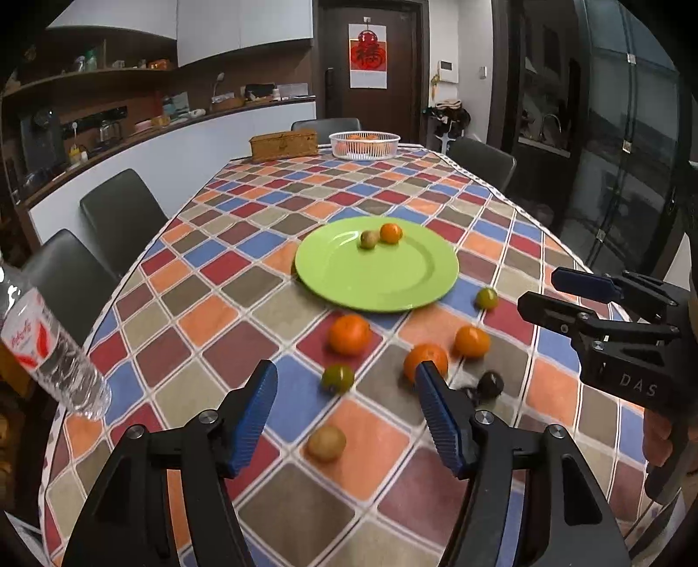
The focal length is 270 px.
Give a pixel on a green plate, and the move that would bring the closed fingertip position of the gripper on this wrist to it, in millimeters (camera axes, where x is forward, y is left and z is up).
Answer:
(349, 279), offset (205, -5, 56)

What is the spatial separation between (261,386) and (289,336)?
7.14 inches

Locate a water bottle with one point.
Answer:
(48, 345)

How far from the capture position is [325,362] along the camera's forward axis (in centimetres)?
25.2

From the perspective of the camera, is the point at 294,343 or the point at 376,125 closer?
the point at 294,343

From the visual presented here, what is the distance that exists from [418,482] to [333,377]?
0.112 m

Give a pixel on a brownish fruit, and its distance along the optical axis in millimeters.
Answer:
(370, 239), 378 millimeters

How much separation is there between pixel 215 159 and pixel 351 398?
2.096 metres

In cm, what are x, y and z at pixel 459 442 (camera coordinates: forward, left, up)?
(6.9, -3.5, -4.5)

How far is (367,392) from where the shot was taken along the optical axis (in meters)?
0.227

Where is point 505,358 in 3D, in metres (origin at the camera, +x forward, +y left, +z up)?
(0.243, -0.169, -0.065)

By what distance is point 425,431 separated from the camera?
7.72 inches

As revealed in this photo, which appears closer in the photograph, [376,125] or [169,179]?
[169,179]

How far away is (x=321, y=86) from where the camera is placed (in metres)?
1.721

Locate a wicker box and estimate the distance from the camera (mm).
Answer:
(284, 145), 858 mm

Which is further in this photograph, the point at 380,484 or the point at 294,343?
the point at 294,343

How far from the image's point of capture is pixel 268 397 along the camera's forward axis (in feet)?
0.346

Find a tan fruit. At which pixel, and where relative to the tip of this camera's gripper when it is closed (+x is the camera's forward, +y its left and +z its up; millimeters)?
[326, 443], offset (43, 14, -71)

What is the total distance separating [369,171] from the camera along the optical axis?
72.0 cm

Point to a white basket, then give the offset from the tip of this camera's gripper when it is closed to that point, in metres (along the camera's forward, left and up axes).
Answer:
(364, 145), offset (0.683, -0.065, 0.552)

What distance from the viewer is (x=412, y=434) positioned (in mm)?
195

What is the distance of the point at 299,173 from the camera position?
0.720 metres

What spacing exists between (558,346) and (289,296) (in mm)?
342
